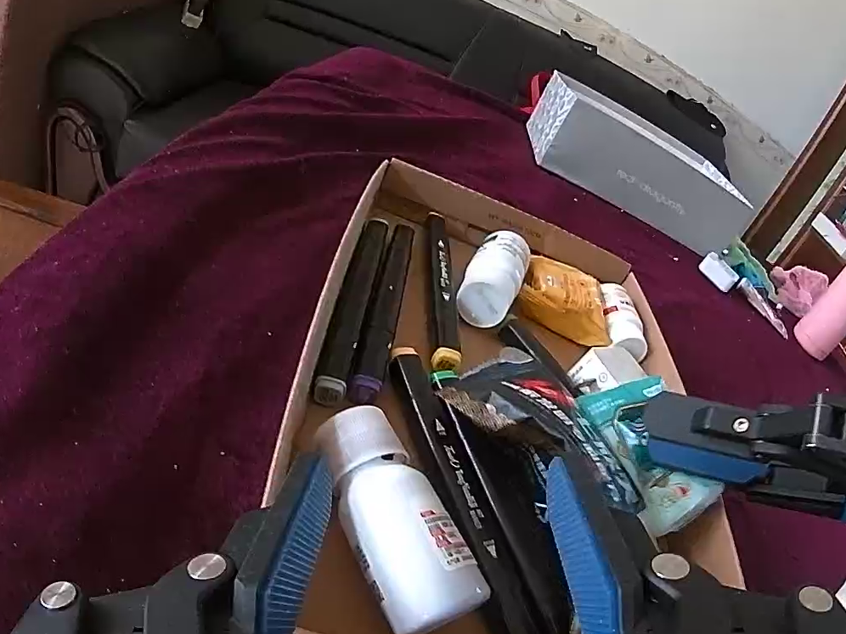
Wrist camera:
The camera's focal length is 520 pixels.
### Which direction, right or left, gets the cardboard tray at (400,191) over to the grey box at (584,137)?
1. left
2. right
2. right

### If the pink bottle at (844,299) is your reference, is the grey box at (584,137) up or down in this image?
1. down
2. up
2. up

### Tell me whether the white bottle at (420,567) needs to go down or up in the image to reach the grey box at (584,137).
1. down
2. up
2. up

